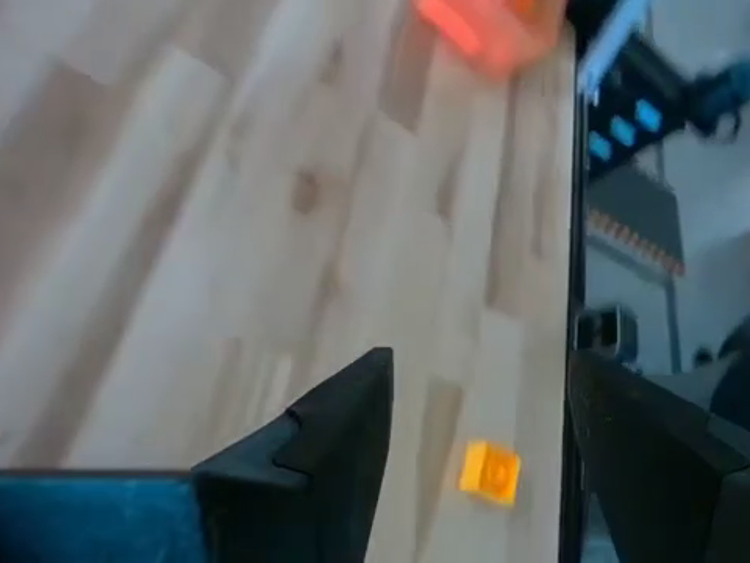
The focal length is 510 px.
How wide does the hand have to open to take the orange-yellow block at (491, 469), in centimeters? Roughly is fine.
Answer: about 4 cm
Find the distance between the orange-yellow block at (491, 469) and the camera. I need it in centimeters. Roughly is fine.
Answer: about 34 cm
